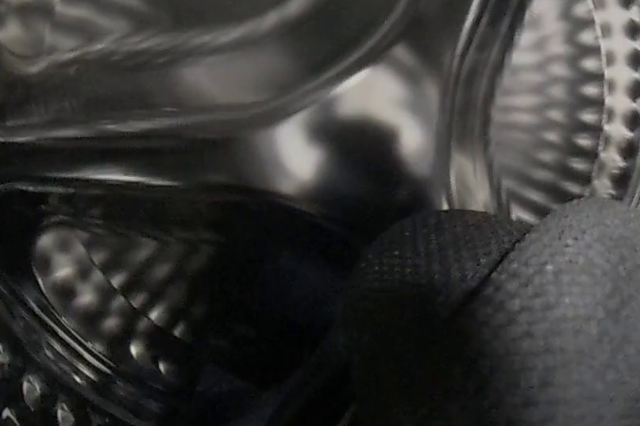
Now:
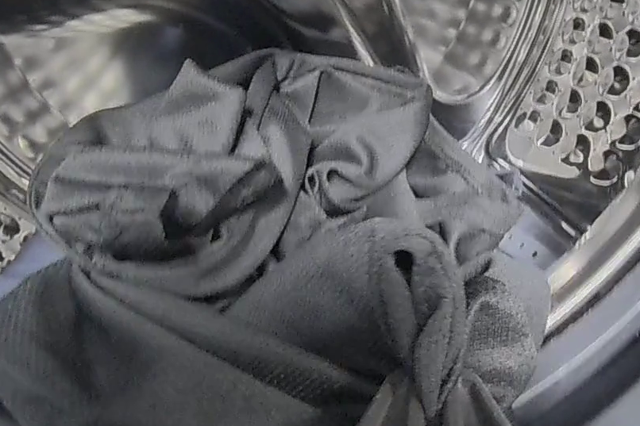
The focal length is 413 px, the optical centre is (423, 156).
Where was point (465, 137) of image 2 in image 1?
hidden
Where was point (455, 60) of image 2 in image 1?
hidden
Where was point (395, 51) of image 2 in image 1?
hidden
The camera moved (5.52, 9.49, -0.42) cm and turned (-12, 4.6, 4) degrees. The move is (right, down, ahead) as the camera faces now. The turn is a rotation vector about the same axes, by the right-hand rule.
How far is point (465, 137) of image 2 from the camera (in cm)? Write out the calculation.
In image 1: hidden, so can't triangulate
Depth by eye: about 34.4 cm
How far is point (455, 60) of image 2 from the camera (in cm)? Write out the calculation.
In image 1: hidden, so can't triangulate
Depth by eye: about 33.2 cm
